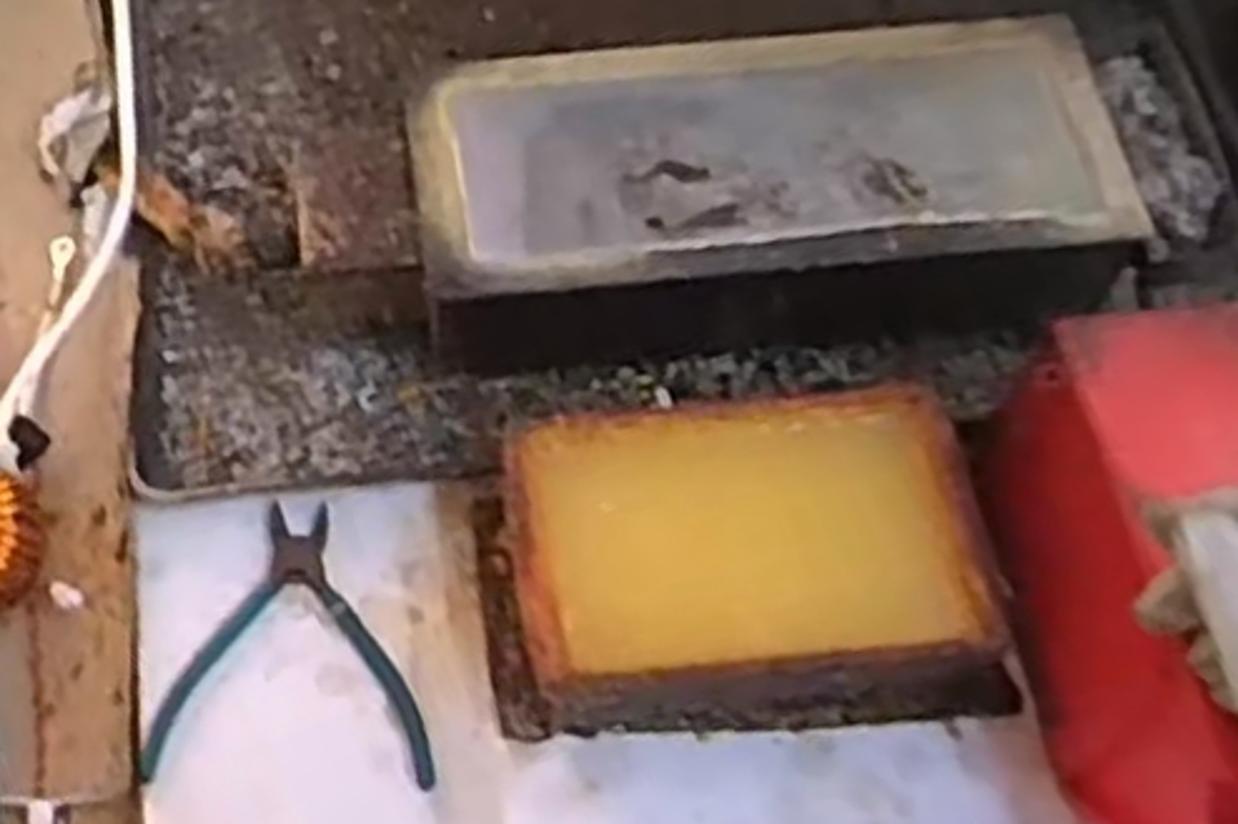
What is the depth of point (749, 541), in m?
0.647
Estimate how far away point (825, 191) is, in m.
0.721
